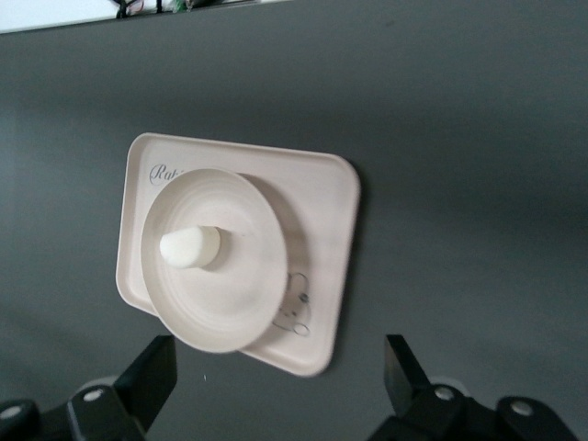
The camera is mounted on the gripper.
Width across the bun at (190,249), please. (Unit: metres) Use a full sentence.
Side to side, the width of the bun at (190,249) is about 0.042m.
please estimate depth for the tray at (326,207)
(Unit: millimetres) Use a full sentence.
In camera coordinates, the tray at (326,207) has a depth of 348mm.
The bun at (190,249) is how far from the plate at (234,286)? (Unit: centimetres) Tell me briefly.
Straight-line distance, the plate at (234,286) to the bun at (190,249): 6.6cm.
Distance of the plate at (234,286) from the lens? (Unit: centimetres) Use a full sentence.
The plate at (234,286) appears at a camera distance of 39.8cm.
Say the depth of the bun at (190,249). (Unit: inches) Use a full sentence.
From the lens, the bun at (190,249) is about 14.5in away.
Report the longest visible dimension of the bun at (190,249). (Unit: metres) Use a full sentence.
The physical length of the bun at (190,249) comes to roughly 0.064m.
